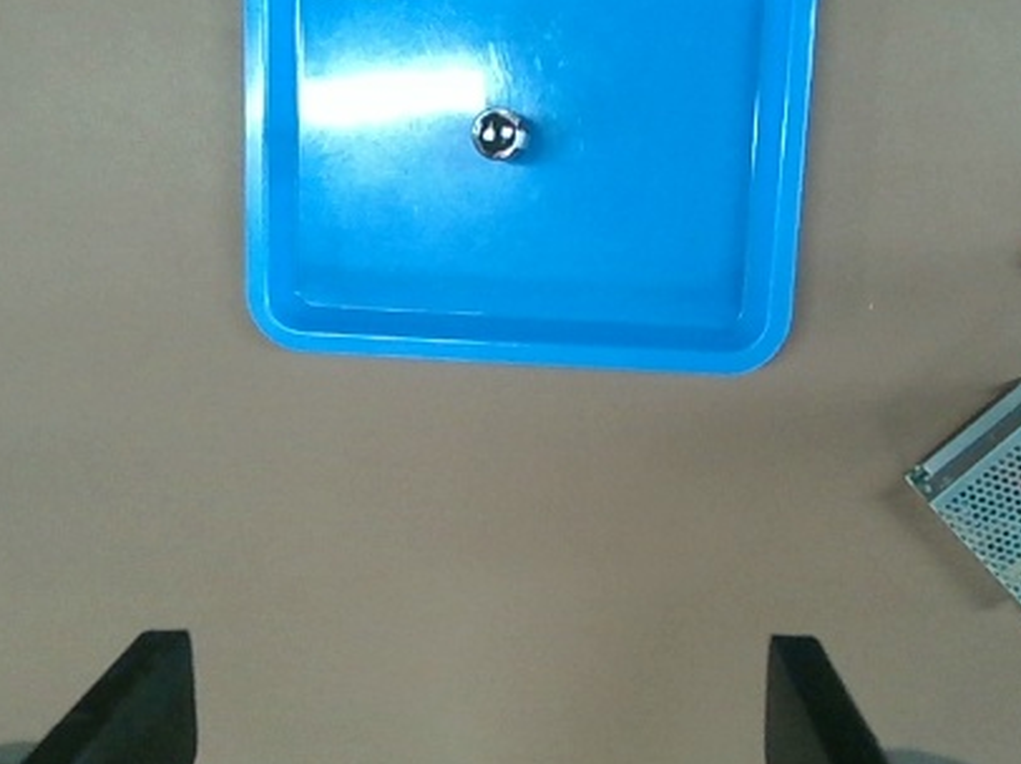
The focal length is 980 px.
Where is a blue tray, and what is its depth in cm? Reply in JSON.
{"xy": [637, 41], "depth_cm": 59.3}
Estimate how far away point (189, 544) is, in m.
0.663
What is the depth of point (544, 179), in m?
0.610
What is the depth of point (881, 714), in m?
0.656
